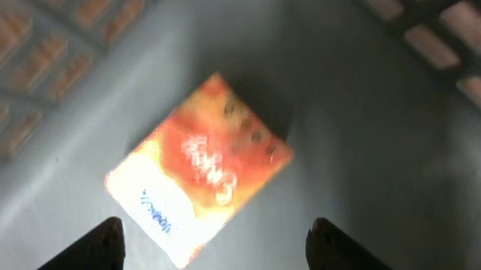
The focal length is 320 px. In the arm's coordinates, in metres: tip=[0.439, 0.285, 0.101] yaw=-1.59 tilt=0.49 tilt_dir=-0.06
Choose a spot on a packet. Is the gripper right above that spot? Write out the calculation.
Packet: pixel (208, 157)
Going straight down, the gripper lands at: (209, 202)
Gap right in the image: about 0.000 m
Gap up in the image: about 0.020 m
Image right, in the arm's axes = (cos(yaw), sin(yaw)) = (cos(-1.59), sin(-1.59)) = (-0.019, -1.000)
Image up, in the arm's axes = (-sin(yaw), cos(yaw)) = (1.000, -0.019)
Move = gap right * image right + gap up * image up = 0.000 * (-0.019, -1.000) + 0.020 * (1.000, -0.019) = (0.020, 0.000) m
New position = tip + move = (0.439, 0.285) + (0.020, 0.000) = (0.459, 0.285) m
Distance to move = sqrt(0.020^2 + 0.000^2) = 0.02000 m
Lined up (within 0.02 m)? 0.02000 >= 0.02, so no
